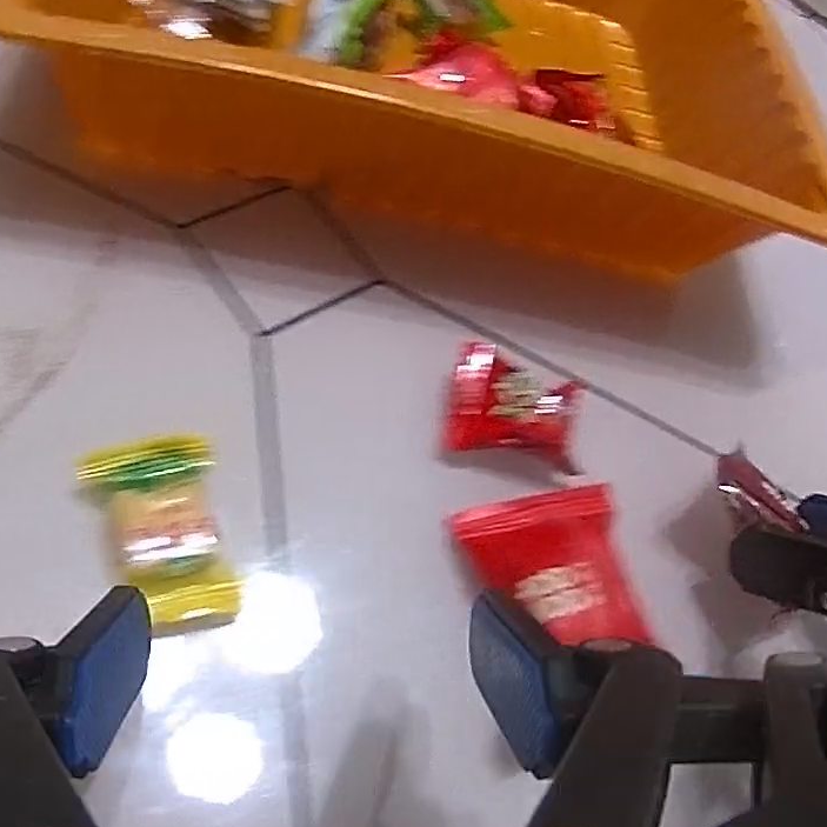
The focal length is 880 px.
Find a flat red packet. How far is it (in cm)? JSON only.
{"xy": [554, 578], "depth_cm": 20.5}
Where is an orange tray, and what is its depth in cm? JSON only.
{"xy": [748, 48], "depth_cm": 29.5}
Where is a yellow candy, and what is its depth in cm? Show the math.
Position in the image: (166, 537)
Edge pixels: (107, 548), (216, 525)
Size in pixels = √((216 − 107)² + (548 − 525)²) = 111 px
True size ≈ 2.7 cm
Depth = focal length × true size ÷ size in pixels = 880 × 2.7 ÷ 111 = 21.4 cm
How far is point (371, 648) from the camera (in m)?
0.211
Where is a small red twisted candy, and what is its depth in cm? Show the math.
Position in the image: (507, 413)
Edge pixels: (447, 395), (573, 412)
Size in pixels = √((573 − 447)² + (412 − 395)²) = 127 px
True size ≈ 3.6 cm
Depth = focal length × true size ÷ size in pixels = 880 × 3.6 ÷ 127 = 24.9 cm
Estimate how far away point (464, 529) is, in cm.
22.5
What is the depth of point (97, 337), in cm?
23.9
